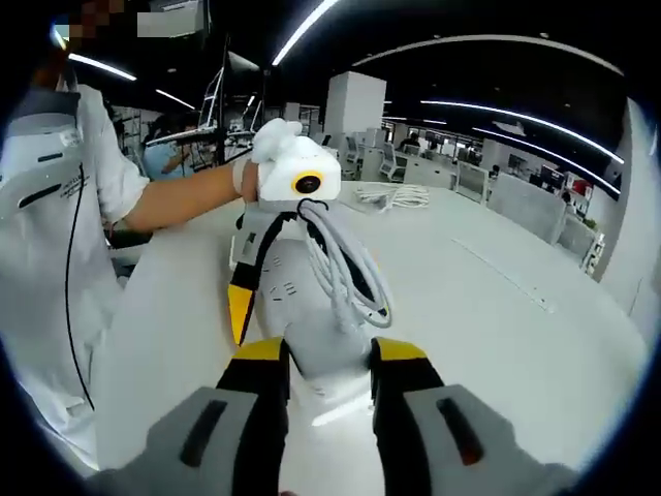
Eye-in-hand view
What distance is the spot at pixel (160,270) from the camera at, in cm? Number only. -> 22.9
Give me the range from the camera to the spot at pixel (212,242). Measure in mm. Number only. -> 308
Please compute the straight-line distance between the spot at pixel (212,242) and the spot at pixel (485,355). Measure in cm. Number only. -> 39.5
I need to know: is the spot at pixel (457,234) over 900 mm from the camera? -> no
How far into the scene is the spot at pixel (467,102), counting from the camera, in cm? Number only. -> 321.0
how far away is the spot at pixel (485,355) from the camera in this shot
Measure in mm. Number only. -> 164
